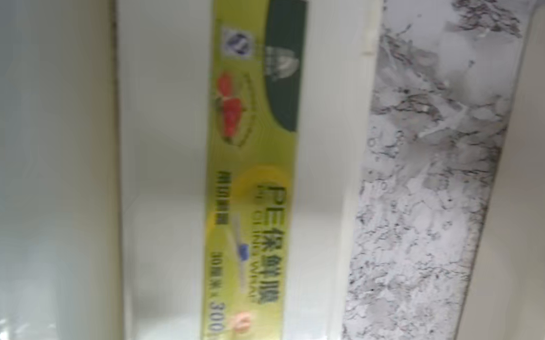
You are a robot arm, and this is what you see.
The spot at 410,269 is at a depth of 10.0 inches.
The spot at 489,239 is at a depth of 10.2 inches.
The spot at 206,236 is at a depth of 4.6 inches.
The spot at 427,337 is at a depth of 10.7 inches.
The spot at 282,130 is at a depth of 4.7 inches.
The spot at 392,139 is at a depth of 9.1 inches.
